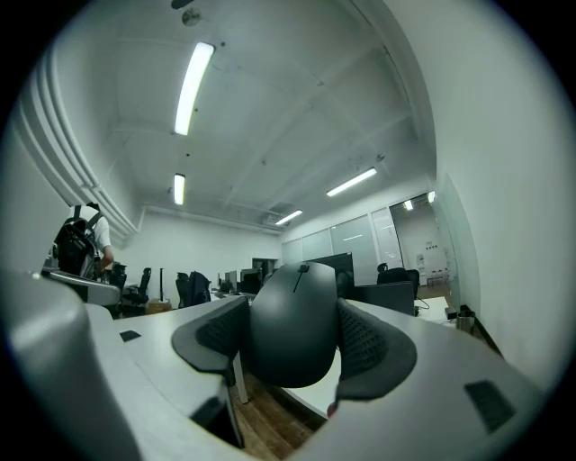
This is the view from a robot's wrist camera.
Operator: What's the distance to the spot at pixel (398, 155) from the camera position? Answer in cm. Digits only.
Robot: 290.8
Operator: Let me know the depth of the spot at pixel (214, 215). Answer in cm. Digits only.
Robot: 458.0
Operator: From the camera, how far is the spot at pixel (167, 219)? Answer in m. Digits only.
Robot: 3.867
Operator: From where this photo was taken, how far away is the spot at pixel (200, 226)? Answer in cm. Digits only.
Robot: 459.8
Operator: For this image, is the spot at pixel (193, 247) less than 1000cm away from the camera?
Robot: yep
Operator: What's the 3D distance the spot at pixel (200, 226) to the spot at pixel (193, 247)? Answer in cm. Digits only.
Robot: 81.0
